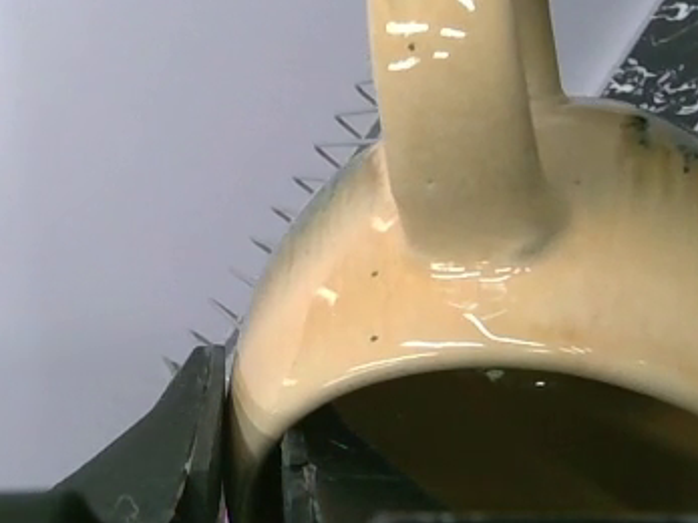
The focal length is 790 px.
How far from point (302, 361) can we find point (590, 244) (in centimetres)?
3.8

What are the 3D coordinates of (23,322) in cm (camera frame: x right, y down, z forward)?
(-28.7, 5.4, 66.5)

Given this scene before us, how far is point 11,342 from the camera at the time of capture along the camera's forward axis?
2.176 ft

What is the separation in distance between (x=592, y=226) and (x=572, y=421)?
0.222ft

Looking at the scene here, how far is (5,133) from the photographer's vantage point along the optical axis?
2.090 ft

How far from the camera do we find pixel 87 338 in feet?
2.255

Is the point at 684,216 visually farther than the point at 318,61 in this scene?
No

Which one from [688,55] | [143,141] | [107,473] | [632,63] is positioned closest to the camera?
[107,473]

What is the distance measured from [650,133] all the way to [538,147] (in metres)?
0.027

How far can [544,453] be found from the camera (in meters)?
0.154

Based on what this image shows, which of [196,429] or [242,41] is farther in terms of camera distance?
[242,41]

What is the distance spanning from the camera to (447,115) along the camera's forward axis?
86mm

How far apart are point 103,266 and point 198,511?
639 mm

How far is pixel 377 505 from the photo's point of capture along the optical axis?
79 mm

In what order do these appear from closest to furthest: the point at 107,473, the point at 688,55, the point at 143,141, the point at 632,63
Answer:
the point at 107,473
the point at 143,141
the point at 688,55
the point at 632,63

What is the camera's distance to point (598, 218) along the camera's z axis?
97 mm

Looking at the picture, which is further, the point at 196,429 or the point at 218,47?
the point at 218,47

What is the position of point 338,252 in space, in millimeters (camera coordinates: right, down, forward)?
(-2, -1, 108)

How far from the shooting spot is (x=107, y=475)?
83 mm

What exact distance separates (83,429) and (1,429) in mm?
72

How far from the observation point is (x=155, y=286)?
27.71 inches

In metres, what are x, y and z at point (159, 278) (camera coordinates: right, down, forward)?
(-0.173, 0.016, 0.704)

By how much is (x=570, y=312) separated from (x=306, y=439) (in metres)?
0.036
